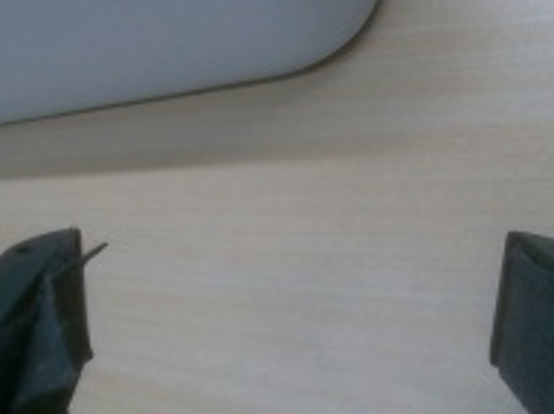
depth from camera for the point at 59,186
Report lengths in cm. 24.8
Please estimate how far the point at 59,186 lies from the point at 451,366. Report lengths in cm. 17.1
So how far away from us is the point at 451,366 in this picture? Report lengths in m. 0.140
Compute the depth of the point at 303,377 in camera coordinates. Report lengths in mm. 154
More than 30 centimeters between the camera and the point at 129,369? No
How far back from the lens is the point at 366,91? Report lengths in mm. 200
